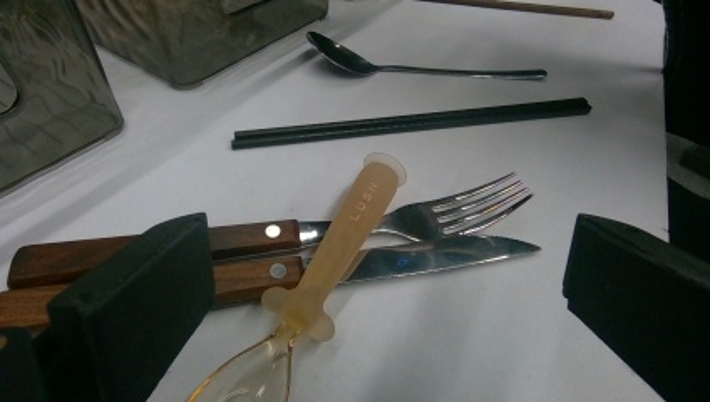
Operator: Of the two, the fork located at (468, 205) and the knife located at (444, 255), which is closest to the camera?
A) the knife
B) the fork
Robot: A
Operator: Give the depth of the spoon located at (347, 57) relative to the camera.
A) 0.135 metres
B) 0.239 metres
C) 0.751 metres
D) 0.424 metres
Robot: B
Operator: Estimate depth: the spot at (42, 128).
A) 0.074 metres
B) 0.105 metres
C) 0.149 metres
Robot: C
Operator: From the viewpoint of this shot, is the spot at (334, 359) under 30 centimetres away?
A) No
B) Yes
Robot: B
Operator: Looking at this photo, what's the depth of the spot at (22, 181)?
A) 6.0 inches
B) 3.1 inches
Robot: A
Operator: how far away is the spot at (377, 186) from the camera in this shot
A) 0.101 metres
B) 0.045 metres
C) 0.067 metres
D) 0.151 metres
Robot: D
